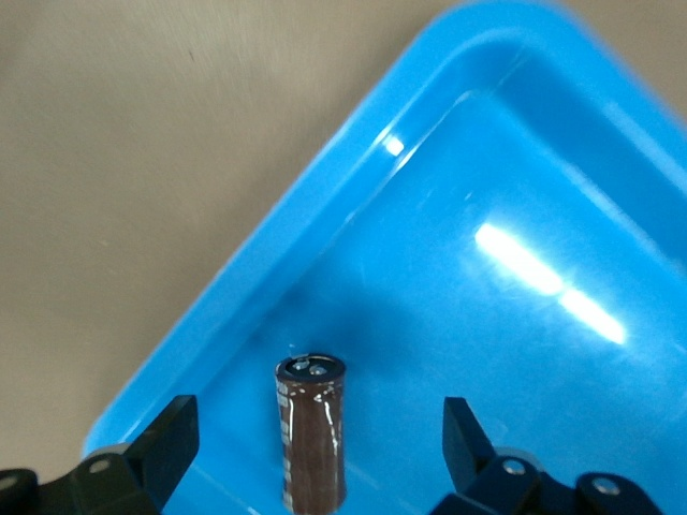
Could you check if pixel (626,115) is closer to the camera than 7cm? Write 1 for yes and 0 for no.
0
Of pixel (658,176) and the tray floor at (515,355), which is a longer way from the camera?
My answer is the tray floor at (515,355).
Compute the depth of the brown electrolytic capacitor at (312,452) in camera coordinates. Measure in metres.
That's 0.164m.
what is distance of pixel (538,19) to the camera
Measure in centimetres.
13.3cm, roughly.
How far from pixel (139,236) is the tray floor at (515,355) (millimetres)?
It comes to 175mm.
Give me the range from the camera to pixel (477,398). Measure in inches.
The depth is 7.4in.
